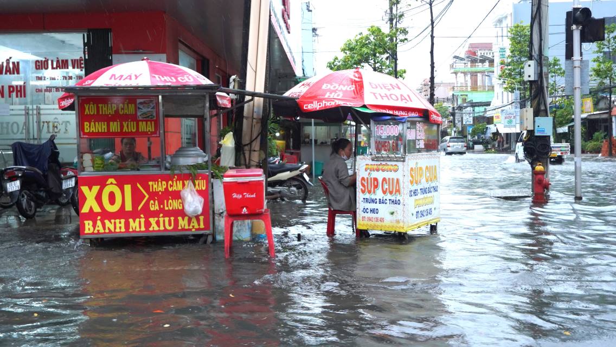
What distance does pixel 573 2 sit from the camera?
13.7m

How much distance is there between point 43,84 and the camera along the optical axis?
48.0 feet

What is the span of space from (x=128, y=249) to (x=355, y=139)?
4392 mm

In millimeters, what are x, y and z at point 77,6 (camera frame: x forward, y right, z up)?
(13352, -5022, 3638)

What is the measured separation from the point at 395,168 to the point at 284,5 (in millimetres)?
14936

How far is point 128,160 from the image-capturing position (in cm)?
873

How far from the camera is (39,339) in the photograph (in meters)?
4.61

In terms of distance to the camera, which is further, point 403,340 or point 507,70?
point 507,70

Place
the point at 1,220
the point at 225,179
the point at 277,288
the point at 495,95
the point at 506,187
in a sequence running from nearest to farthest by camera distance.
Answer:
the point at 277,288 → the point at 225,179 → the point at 1,220 → the point at 506,187 → the point at 495,95

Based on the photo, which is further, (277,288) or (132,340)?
(277,288)

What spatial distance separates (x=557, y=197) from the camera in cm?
1415

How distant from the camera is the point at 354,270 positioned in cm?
687

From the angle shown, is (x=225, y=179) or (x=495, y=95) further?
(x=495, y=95)

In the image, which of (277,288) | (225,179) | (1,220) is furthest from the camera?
(1,220)

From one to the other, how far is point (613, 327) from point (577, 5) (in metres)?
10.4

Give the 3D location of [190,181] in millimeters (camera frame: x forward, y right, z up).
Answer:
(8469, -1624, -116)

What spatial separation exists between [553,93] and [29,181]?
45122 mm

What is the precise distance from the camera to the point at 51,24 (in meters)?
14.2

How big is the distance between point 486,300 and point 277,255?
9.71 ft

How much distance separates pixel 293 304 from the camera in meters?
5.49

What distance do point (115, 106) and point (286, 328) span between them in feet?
16.2

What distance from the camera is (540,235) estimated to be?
29.9ft

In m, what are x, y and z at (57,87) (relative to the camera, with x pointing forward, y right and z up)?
(14.58, -5.96, 2.06)
